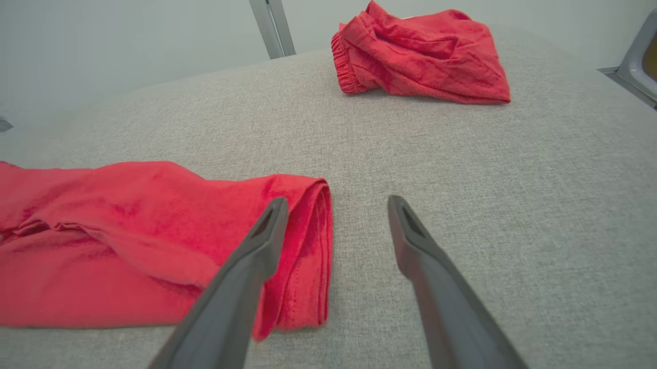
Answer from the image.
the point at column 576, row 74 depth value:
236 mm
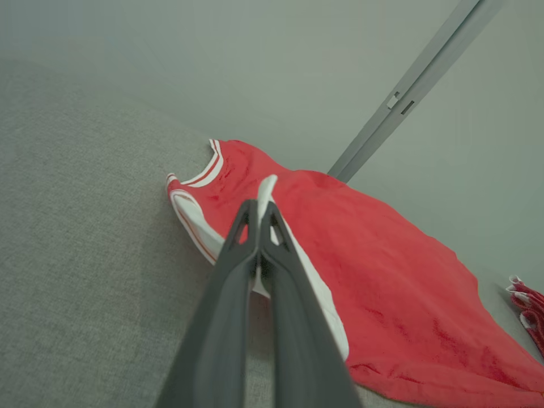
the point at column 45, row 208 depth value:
169 mm
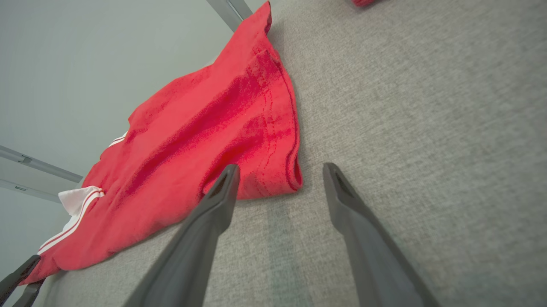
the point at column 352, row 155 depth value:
100 mm
